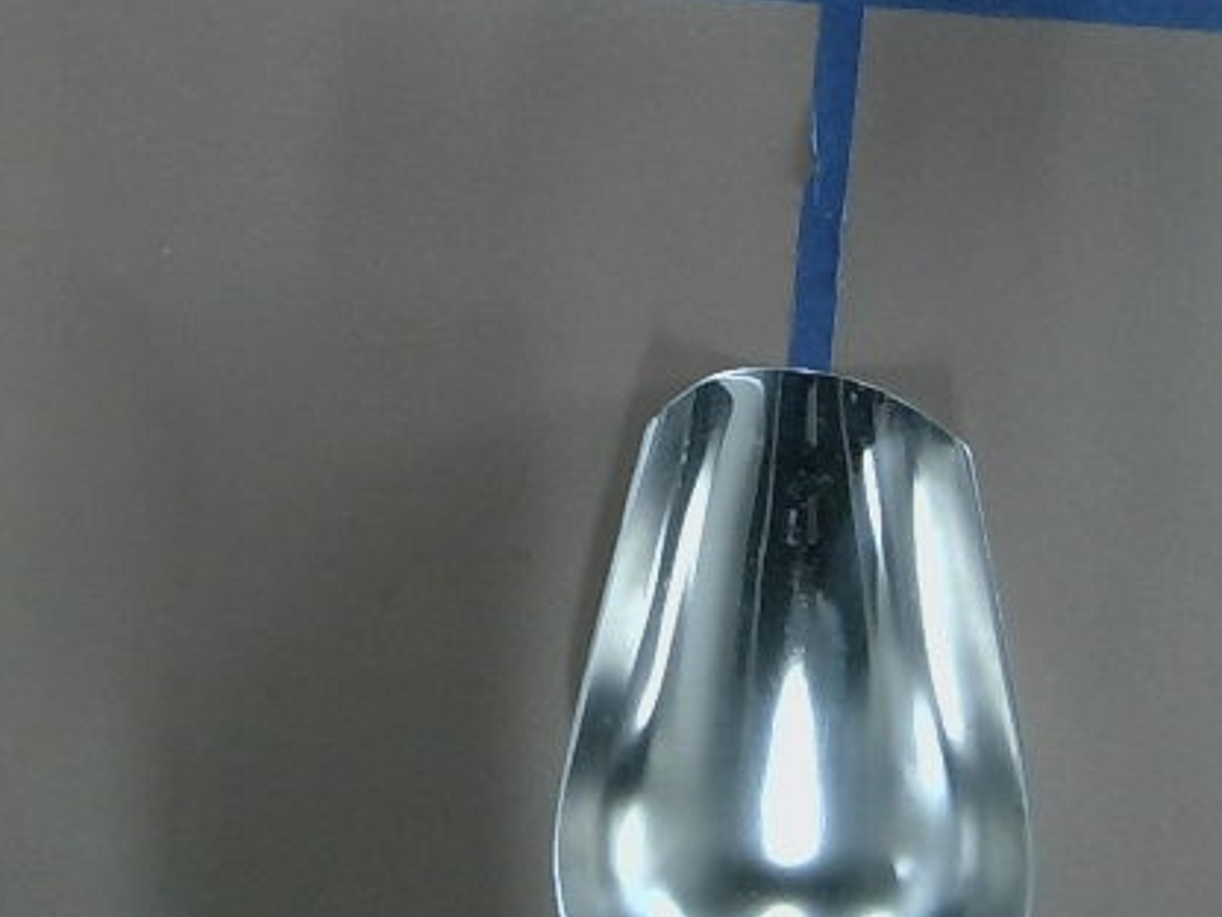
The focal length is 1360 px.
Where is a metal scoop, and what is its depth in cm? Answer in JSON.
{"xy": [794, 844], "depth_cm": 28.6}
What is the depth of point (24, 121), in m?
0.322
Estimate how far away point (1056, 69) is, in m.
0.308
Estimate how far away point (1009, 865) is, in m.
0.286
